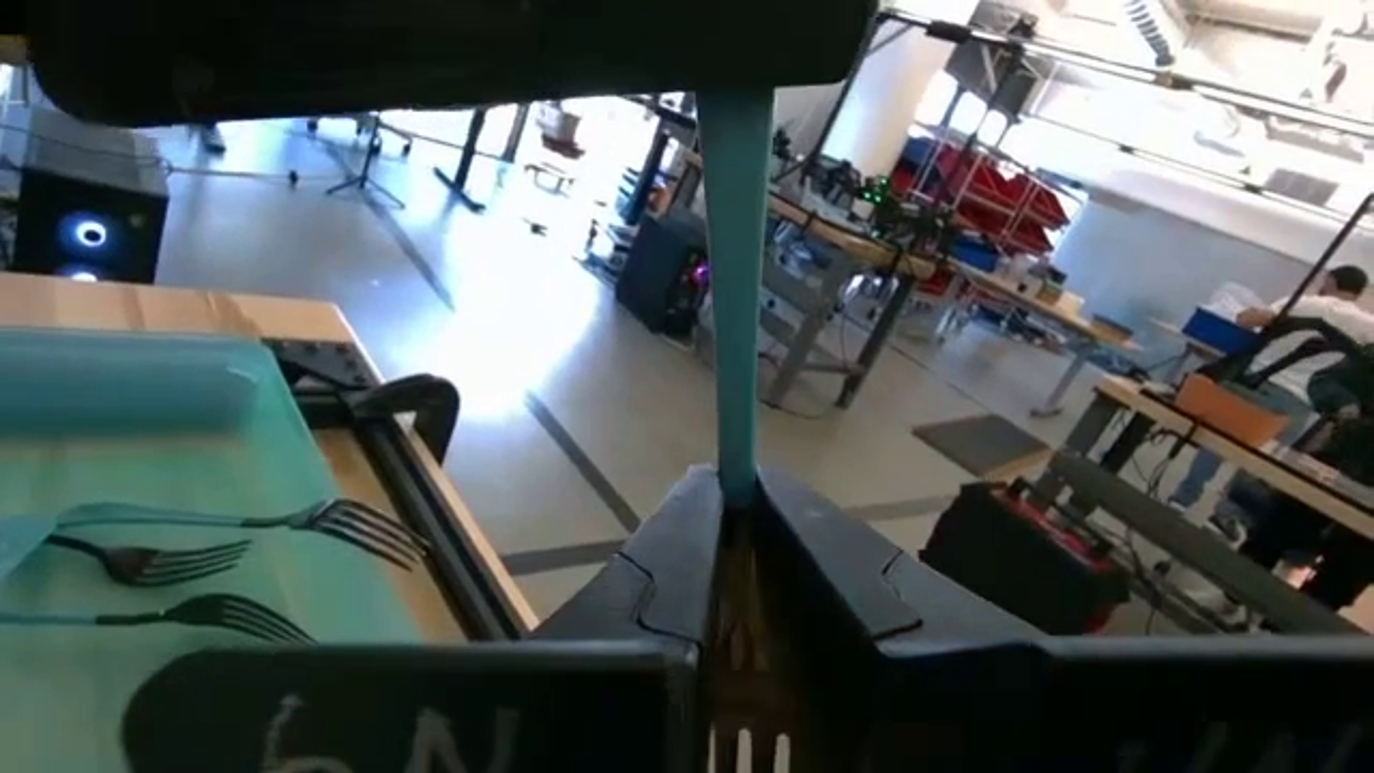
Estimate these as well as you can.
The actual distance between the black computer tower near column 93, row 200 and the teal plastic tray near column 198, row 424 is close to 154.5 cm.
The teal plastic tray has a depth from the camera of 38.2 cm.
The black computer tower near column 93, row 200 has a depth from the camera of 148.7 cm.
